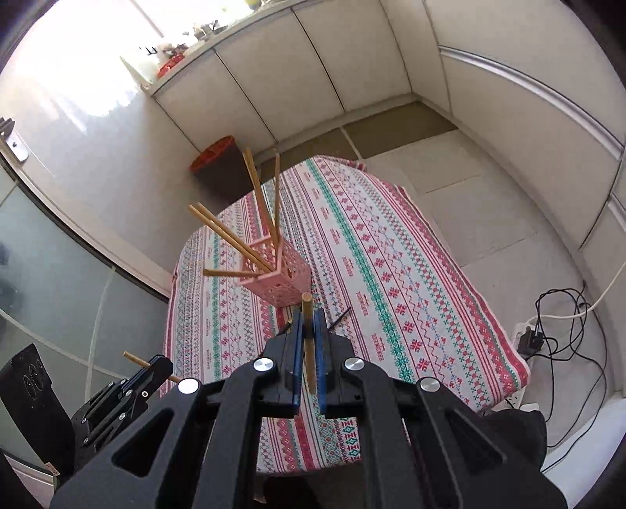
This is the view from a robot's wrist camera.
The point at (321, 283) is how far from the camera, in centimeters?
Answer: 40.3 cm
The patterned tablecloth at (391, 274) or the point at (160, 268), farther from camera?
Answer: the point at (160, 268)
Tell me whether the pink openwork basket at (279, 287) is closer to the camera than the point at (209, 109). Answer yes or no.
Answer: yes
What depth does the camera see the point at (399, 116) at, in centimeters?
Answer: 103.2 cm
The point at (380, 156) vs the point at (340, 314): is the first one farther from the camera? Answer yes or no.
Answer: yes
